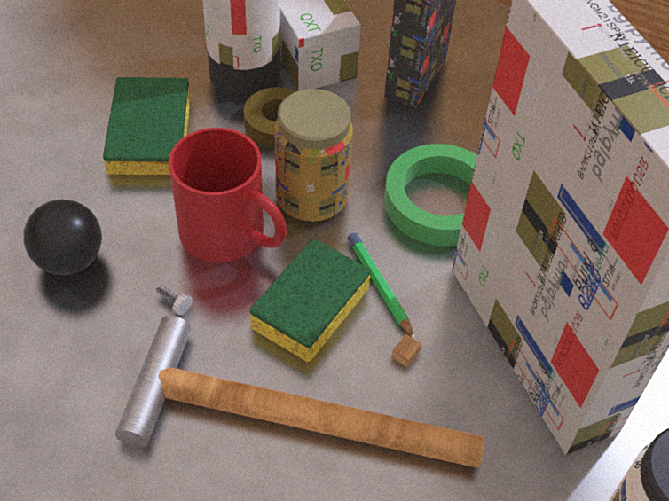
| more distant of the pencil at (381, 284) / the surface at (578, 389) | the pencil at (381, 284) |
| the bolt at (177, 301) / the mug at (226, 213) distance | 8.7 cm |
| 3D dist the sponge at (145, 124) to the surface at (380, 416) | 38.5 cm |
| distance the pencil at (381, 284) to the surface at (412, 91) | 24.2 cm |
